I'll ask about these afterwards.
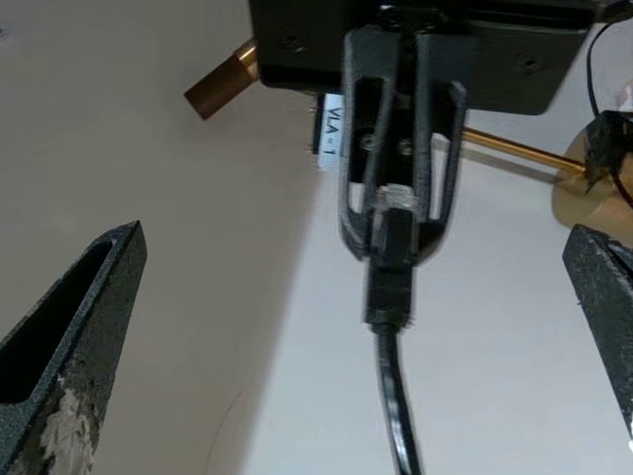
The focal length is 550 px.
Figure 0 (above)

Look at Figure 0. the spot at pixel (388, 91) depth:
6.9 inches
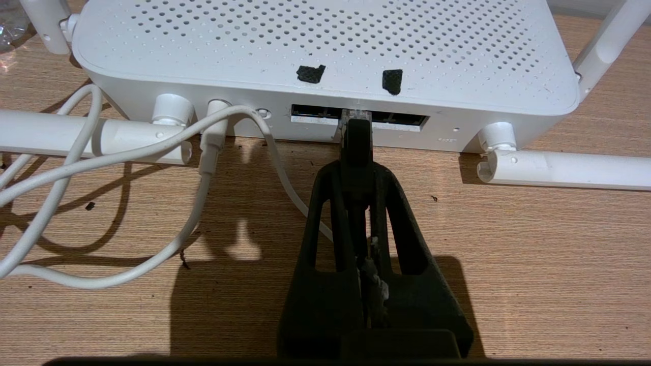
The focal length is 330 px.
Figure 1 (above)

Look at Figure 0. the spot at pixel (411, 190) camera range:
6.4 inches
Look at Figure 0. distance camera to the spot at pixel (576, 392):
21.1 inches
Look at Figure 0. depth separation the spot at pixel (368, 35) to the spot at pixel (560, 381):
13.9 inches
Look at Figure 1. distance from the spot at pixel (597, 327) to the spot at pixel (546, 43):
4.8 inches
